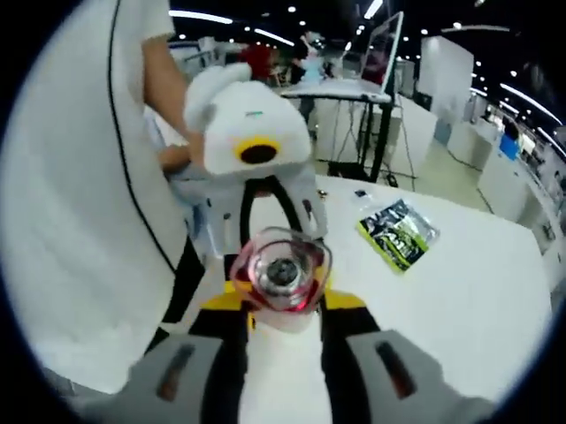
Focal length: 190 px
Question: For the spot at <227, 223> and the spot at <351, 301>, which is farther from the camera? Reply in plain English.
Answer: Ranking the spot at <227, 223> and the spot at <351, 301> by depth, the farther comes out as the spot at <227, 223>.

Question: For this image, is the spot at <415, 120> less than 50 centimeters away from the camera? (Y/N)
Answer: N

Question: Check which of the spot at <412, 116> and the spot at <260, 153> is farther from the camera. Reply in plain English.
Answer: Comparing the spot at <412, 116> with the spot at <260, 153>, the object at greater depth is the spot at <412, 116>.

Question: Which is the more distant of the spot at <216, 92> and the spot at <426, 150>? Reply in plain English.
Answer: Seen from the camera, of the spot at <216, 92> and the spot at <426, 150> the further one is the spot at <426, 150>.

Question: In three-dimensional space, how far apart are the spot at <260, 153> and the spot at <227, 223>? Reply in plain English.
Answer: The spot at <260, 153> and the spot at <227, 223> sit about 6.6 centimeters from each other.

